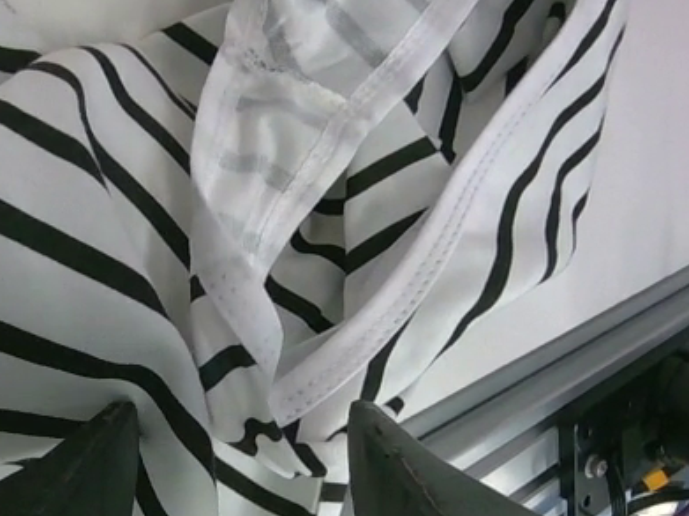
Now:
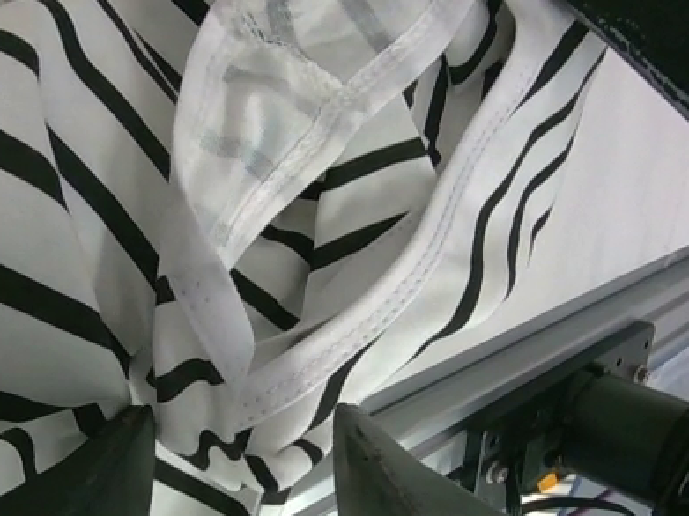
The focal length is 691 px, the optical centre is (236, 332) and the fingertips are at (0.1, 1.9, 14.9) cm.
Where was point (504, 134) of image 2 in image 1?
[533, 118]
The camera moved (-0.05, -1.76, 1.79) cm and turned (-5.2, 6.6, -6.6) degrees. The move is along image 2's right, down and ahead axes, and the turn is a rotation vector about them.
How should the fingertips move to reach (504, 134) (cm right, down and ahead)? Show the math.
Same point in image 1: (533, 118)
Lens distortion: small
Corrected for the turn = (533, 118) rotated by (5.2, -6.6, 6.6) degrees = (476, 89)
Parallax in y = 89 - 134 = -45 px
Pixels from centre = 89 - 332 = -243 px
Depth = (focal length · move down - pixels from centre · move ahead) / parallax = (691 · (-1.76) - (-243) · 1.79) / (-45) = (-1216.16 - (-434.97)) / (-45) = -781.19 / (-45) = 17.4 cm
Right of the camera = (x - centre x) · depth / focal length = (504 - 236) · 17.4 / 691 = 6.7 cm
Down from the camera = (y - centre y) · depth / focal length = (134 - 332) · 17.4 / 691 = -5.0 cm
Offset = (right, down, depth) - fingertips = (6.7, -5.0, 17.4) - (0.1, 1.9, 14.9) = (6.6, -6.9, 2.5) cm
Between the fingers? no
